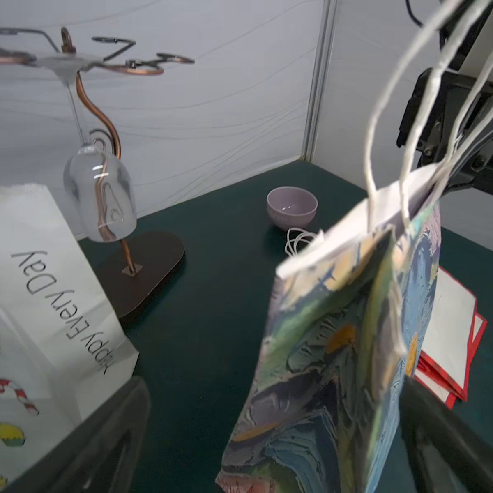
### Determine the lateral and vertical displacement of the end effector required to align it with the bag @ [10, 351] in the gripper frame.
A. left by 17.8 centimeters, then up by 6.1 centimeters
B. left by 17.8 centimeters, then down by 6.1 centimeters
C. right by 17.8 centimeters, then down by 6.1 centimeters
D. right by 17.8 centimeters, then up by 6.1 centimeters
B.

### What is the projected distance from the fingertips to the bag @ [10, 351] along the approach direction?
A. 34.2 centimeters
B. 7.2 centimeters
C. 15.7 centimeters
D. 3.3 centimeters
B.

